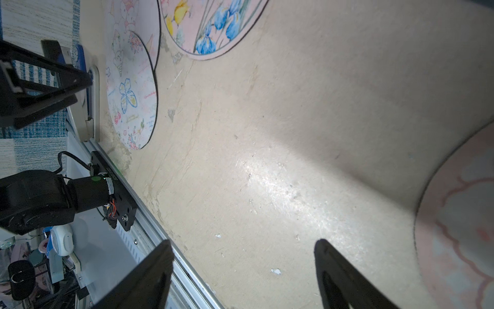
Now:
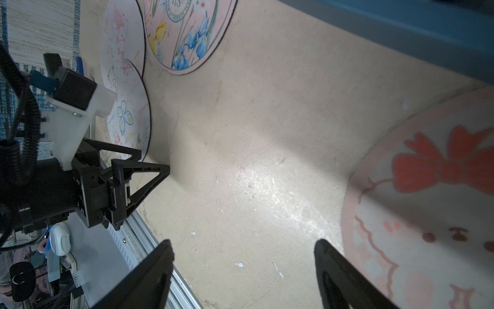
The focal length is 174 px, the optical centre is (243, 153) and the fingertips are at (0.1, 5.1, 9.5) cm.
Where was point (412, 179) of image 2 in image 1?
out of view
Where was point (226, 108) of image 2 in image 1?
[262, 97]
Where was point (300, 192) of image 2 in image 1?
[359, 193]
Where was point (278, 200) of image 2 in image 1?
[329, 201]
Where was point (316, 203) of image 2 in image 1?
[380, 204]
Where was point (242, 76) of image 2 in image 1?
[285, 59]
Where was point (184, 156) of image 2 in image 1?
[208, 152]
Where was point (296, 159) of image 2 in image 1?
[356, 154]
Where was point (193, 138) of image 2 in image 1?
[219, 131]
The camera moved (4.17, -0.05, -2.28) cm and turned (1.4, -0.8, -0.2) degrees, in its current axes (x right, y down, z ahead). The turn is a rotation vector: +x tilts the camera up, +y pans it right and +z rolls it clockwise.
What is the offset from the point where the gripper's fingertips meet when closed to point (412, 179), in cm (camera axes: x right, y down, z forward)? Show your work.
Same point in image 1: out of view, so can't triangulate
Estimated depth ≈ 11.4 cm
Right of the camera = (x − centre x) × depth / focal length = (412 − 243) × 11.4 / 174 = 11.1 cm
Down from the camera = (y − centre y) × depth / focal length = (179 − 153) × 11.4 / 174 = 1.7 cm
From the fingertips = (right, down, depth) − fingertips = (11.1, 1.7, 11.4) − (0.1, 5.1, 9.5) = (11.0, -3.4, 1.9) cm
Between the fingers? no
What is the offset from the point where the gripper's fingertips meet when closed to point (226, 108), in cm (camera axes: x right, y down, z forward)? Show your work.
Same point in image 1: (262, 97)
Lens distortion: small
With the camera's turn undone = (262, 97) rotated by (-1.4, 0.8, 0.2) degrees = (264, 102)
Shift in x = 264 − 226 = 38 px
Pixels from centre = 264 − 243 = 21 px
Depth = (focal length × move right − pixels from centre × move ahead) / shift = (174 × 4.17 − 21 × (-2.28)) / 38 = (725.58 − (-47.88)) / 38 = 773.46 / 38 = 20.4 cm
Right of the camera ≈ -2.1 cm
Down from the camera ≈ -4.9 cm
From the fingertips = (right, down, depth) − fingertips = (-2.1, -4.9, 20.4) − (0.1, 5.1, 9.5) = (-2.2, -10.0, 10.9) cm
Between the fingers? no
